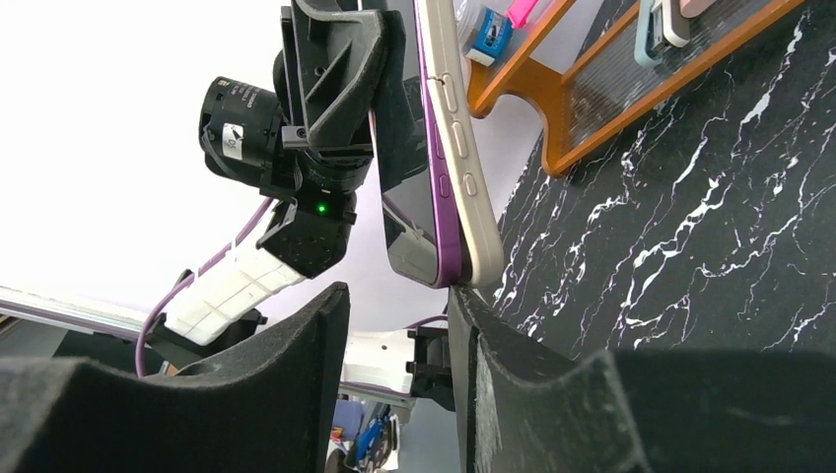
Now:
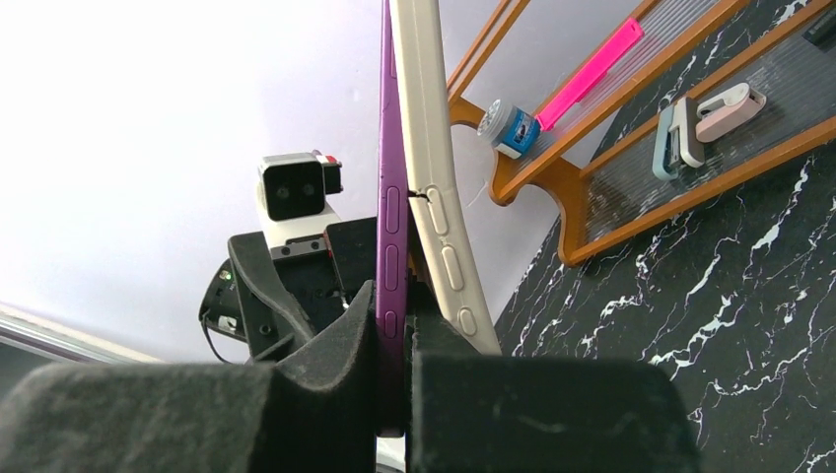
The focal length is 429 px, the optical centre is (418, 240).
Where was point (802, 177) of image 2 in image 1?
[796, 36]
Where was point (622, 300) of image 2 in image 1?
[608, 201]
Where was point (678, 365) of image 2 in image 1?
[666, 256]
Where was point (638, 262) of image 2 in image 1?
[623, 160]
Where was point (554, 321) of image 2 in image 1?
[542, 235]
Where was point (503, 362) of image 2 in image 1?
on the gripper
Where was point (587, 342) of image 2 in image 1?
[574, 250]
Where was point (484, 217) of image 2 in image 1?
hidden
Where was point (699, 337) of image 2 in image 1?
[686, 224]
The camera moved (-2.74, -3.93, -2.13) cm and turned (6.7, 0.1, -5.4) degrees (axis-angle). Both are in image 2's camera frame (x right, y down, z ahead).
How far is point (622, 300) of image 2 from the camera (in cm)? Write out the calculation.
Same point in image 1: (608, 201)
Lens distortion: small
With the camera's turn undone = (608, 201) rotated by (-6.7, -0.1, 5.4) degrees = (607, 269)
Shift in y = 269 - 300 = -31 px
Pixels from centre = 269 - 240 = 29 px
Depth = (focal length · move down - pixels from centre · move ahead) / shift = (429 · (-3.93) - 29 · (-2.13)) / (-31) = (-1685.97 - (-61.77)) / (-31) = -1624.2 / (-31) = 52.4 cm
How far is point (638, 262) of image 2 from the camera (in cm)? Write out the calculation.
Same point in image 1: (623, 160)
Lens distortion: small
With the camera's turn undone = (623, 160) rotated by (-6.7, -0.1, 5.4) degrees = (624, 230)
Shift in y = 230 - 262 = -32 px
Pixels from centre = 230 - 240 = -10 px
Depth = (focal length · move down - pixels from centre · move ahead) / shift = (429 · (-3.93) - (-10) · (-2.13)) / (-32) = (-1685.97 - 21.3) / (-32) = -1707.27 / (-32) = 53.4 cm
